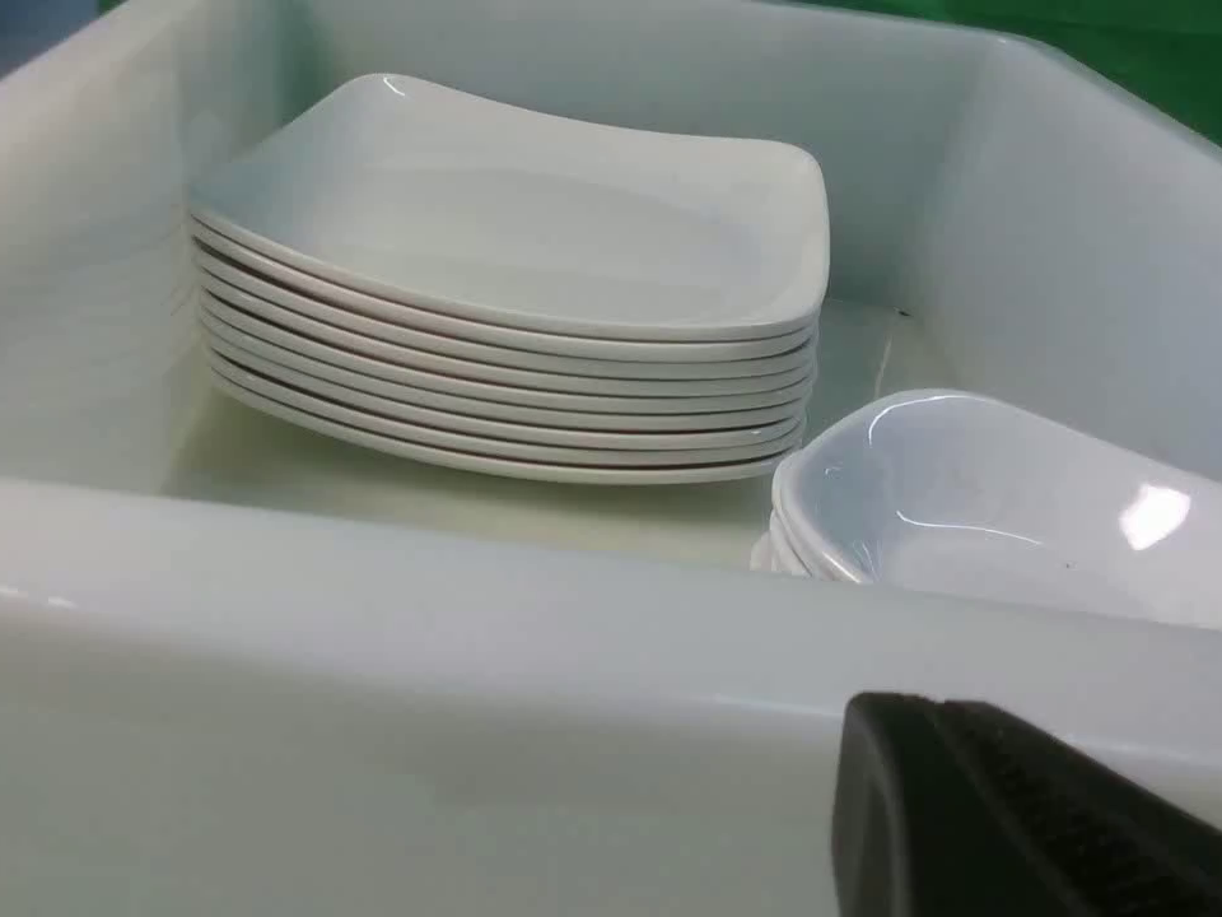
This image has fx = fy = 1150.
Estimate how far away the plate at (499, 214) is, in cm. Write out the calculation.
Real span ≈ 22.9 cm
Edge pixels: (234, 161), (828, 267)
Span in the image = √((828 − 234)² + (267 − 161)²) = 603 px
Distance from the camera = focal length × real span / span in the image = 1150 × 22.9 / 603 = 43.7 cm
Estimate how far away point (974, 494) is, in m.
0.320
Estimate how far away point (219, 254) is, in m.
0.403
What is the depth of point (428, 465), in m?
0.441
